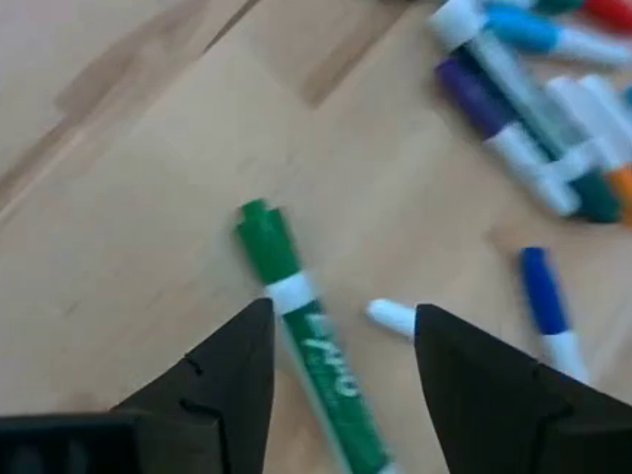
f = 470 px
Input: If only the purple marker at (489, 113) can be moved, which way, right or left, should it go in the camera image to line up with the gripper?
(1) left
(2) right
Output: 1
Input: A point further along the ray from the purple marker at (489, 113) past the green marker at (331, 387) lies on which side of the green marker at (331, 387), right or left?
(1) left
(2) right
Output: 1
